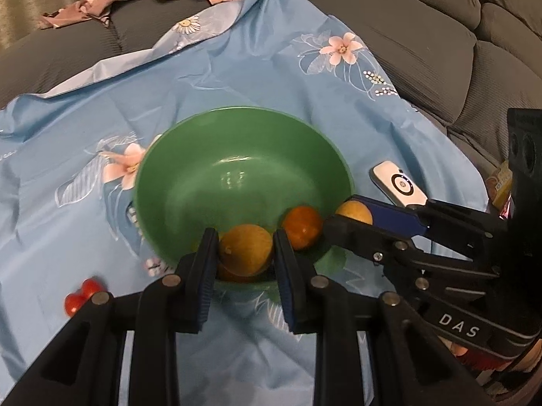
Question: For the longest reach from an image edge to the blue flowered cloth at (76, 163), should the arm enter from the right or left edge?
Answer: right

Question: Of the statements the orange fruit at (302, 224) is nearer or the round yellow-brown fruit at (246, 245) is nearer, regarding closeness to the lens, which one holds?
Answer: the round yellow-brown fruit is nearer

